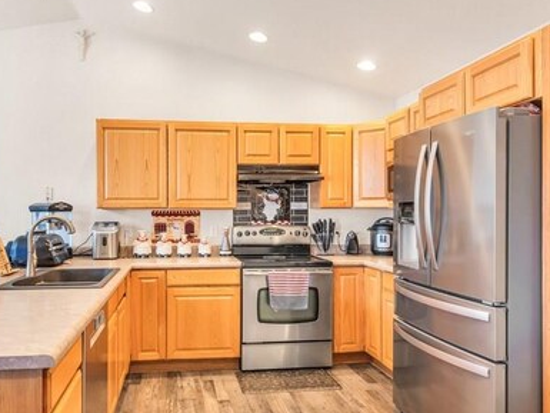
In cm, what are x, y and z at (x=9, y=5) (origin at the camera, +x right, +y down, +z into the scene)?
(-210, -159, 315)

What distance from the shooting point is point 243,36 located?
11.4 ft

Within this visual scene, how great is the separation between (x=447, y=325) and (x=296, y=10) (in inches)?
85.3

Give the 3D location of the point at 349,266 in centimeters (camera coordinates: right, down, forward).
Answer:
(59, 49, 351)

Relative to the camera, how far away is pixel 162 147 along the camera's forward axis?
3.49 meters

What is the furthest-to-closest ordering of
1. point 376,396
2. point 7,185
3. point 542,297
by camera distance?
1. point 7,185
2. point 376,396
3. point 542,297

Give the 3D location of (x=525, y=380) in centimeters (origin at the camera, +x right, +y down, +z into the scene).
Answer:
(106, 75, 191)

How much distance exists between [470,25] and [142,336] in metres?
3.08

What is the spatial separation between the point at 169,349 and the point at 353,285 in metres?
1.56

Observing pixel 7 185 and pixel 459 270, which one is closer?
pixel 459 270

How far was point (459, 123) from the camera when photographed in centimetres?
209

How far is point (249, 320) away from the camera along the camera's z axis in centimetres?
329

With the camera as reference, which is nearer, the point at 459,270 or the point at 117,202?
the point at 459,270

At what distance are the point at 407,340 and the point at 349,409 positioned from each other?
655 mm

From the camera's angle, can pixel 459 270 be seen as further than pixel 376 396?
No

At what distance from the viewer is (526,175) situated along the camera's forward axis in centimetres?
194

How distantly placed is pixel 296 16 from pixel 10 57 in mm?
2550

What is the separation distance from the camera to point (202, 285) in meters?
3.24

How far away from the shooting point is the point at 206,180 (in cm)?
358

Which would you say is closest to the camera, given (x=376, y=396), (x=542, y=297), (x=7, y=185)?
(x=542, y=297)

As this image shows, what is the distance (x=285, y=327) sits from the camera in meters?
3.34

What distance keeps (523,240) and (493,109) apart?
58 centimetres

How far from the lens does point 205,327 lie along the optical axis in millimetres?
3236
